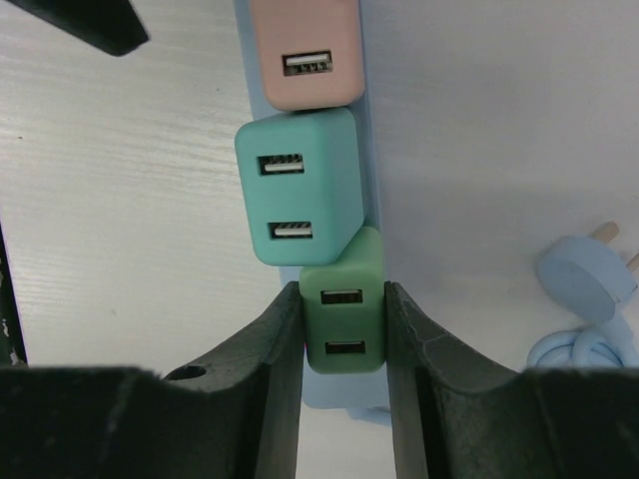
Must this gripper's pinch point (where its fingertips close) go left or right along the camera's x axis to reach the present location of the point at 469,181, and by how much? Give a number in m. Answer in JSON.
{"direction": "right", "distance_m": 0.057}

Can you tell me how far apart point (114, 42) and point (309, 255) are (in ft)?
0.237

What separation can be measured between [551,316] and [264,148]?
17.0cm

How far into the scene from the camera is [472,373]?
71 mm

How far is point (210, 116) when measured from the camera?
189mm

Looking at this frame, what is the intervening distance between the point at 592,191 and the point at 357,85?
13.3 centimetres

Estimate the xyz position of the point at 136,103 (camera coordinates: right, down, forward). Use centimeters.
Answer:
(-7.8, -5.9, 19.1)

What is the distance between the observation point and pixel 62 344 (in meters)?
0.241

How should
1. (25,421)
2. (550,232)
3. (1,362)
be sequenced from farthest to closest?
(1,362), (550,232), (25,421)

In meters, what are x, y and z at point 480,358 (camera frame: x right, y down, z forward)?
(0.031, 0.023, 0.080)

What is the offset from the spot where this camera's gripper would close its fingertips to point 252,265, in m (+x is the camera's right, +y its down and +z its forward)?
(-0.041, -0.004, 0.063)

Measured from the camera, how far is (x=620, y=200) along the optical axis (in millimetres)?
181

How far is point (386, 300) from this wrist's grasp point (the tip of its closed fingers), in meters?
0.026

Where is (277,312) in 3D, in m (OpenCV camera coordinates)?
(-0.011, 0.019, 0.113)

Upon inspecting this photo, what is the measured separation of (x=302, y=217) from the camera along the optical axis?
0.384 feet

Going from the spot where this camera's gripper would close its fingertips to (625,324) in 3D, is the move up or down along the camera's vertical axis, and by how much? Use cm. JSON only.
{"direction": "down", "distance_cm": 2.5}

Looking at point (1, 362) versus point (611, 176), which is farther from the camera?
point (1, 362)

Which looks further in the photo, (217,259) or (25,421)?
(217,259)

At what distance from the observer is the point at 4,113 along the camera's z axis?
0.199 meters

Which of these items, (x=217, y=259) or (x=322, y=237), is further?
(x=217, y=259)

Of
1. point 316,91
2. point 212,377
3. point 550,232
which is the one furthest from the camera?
point 550,232

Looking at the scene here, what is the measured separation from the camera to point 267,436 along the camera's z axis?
72 mm

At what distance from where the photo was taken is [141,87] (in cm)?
18.8

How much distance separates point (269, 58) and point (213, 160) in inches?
3.70

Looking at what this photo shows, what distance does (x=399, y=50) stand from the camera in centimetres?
17.1

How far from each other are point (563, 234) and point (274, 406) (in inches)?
6.61

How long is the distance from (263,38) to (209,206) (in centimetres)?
10.9
